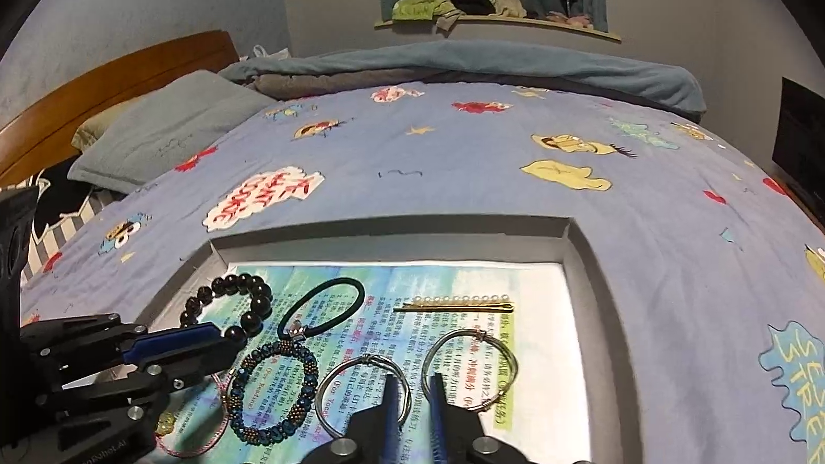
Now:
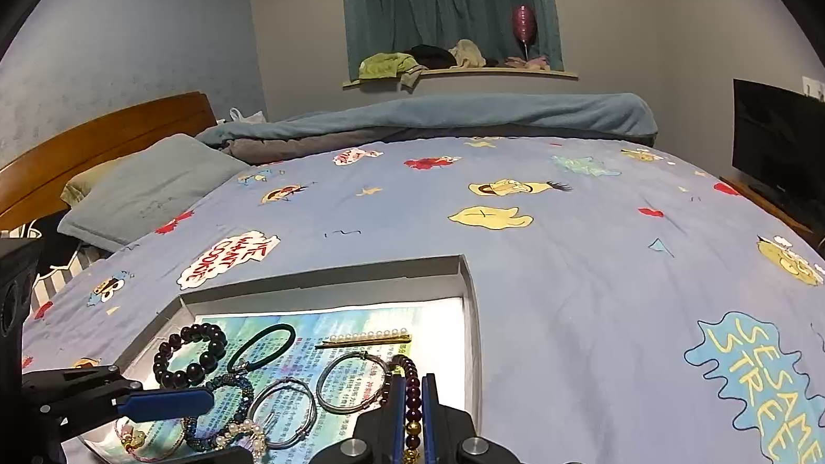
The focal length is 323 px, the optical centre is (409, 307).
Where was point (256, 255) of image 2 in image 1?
[298, 193]
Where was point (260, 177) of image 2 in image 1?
[290, 112]
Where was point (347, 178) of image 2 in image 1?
[389, 116]
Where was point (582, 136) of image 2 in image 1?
[630, 101]
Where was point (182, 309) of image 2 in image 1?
[212, 256]
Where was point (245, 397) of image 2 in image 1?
[308, 373]
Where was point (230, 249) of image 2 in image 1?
[265, 186]
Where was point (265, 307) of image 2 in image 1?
[318, 255]
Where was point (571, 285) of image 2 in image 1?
[662, 264]
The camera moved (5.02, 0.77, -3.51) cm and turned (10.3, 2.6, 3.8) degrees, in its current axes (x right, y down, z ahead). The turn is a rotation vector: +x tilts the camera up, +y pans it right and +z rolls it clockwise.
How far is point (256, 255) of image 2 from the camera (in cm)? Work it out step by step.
In image 1: (298, 193)
Lens distortion: too large to triangulate
Depth ≈ 38.7 cm
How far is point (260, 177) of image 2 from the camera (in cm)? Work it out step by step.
In image 1: (290, 112)
Lens distortion: too large to triangulate
Depth ≈ 82.2 cm
